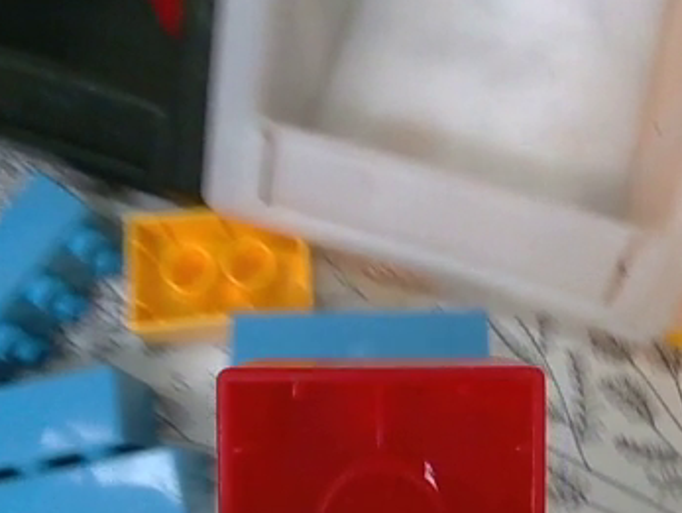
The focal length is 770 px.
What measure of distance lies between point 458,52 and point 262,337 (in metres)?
0.116

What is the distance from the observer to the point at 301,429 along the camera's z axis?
0.235 feet

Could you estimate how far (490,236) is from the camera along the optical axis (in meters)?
0.188

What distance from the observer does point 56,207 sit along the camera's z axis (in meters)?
0.203

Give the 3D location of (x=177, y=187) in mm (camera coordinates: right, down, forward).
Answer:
(-42, -18, 202)

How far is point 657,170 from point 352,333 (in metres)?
0.089

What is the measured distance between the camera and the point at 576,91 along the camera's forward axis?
0.781 ft

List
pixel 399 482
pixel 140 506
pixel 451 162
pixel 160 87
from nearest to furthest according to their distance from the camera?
pixel 399 482 < pixel 140 506 < pixel 160 87 < pixel 451 162

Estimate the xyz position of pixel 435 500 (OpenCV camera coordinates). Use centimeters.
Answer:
(0.9, 2.3, 7.0)

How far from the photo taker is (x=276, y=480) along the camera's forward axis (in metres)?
0.072

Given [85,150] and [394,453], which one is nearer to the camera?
[394,453]

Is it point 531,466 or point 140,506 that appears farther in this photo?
point 140,506

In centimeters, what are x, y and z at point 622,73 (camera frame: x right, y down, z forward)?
(8.9, -5.8, 24.0)

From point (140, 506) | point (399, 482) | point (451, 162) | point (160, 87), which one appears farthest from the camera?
point (451, 162)

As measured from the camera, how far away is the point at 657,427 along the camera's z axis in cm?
20.6

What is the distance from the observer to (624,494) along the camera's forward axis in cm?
20.1

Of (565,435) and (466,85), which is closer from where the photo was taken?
(565,435)

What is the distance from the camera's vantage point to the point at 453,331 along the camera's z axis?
18.6 cm

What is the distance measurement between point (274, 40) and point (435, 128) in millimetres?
70

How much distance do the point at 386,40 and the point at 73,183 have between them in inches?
4.25

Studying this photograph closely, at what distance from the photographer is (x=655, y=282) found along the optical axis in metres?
0.178

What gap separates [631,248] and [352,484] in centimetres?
13.1

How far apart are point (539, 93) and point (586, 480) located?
11.7cm
